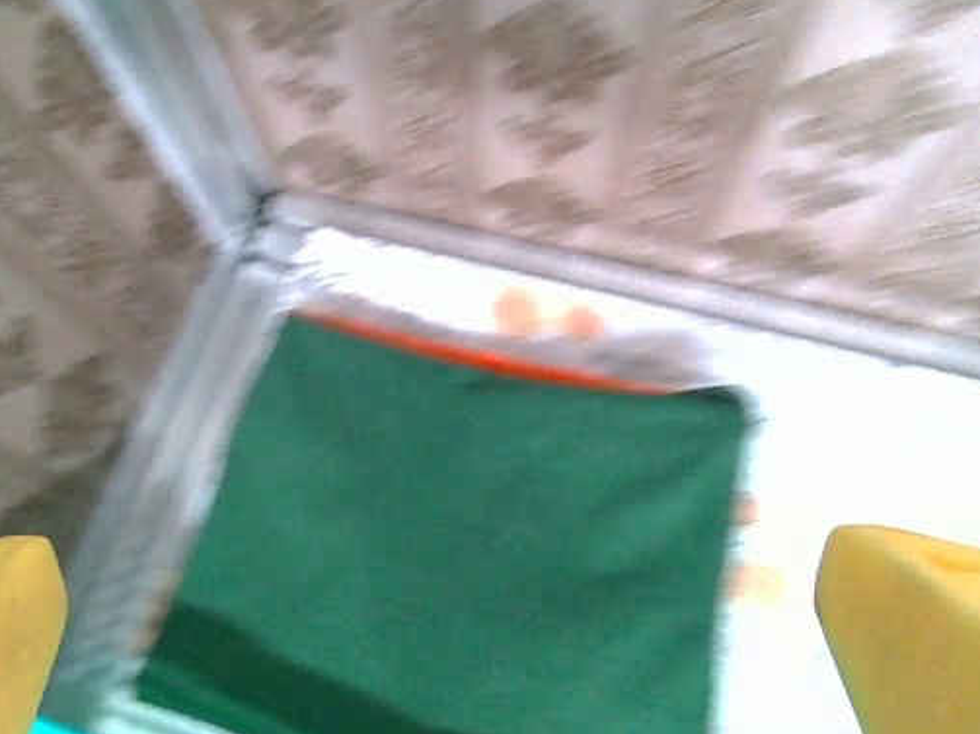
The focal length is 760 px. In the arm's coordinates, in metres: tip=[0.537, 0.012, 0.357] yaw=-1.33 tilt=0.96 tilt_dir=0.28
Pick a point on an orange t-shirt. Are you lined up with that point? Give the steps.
Orange t-shirt: at (437, 351)
Where the gripper would land if lowered vertically: (469, 668)
Offset right in the image ≈ -0.012 m
Offset up in the image ≈ 0.165 m
Image right, in the arm's axes = (cos(yaw), sin(yaw)) = (cos(-1.33), sin(-1.33)) = (0.238, -0.971)
Image up, in the arm's axes = (-sin(yaw), cos(yaw)) = (0.971, 0.238)
Move = offset right × image right + offset up × image up = -0.012 × (0.238, -0.971) + 0.165 × (0.971, 0.238) = (0.157, 0.051) m
New position = tip + move = (0.537, 0.012) + (0.157, 0.051) = (0.694, 0.063) m
Length of the move = √(0.157² + 0.051²) = 0.165 m
Lined up (within 0.02 m)? 0.165 ≥ 0.02, so no
